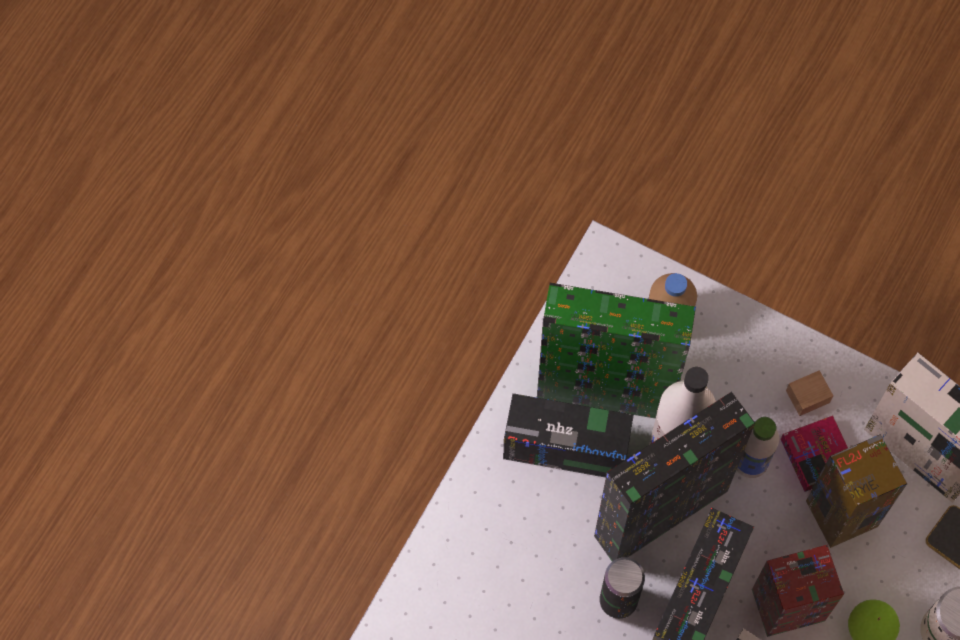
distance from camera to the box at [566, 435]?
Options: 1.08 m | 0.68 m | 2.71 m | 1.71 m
2.71 m
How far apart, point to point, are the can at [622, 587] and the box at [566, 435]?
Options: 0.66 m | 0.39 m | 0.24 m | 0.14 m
0.24 m
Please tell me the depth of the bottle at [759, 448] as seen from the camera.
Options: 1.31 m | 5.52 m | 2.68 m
2.68 m
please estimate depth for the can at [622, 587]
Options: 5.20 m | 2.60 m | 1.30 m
2.60 m
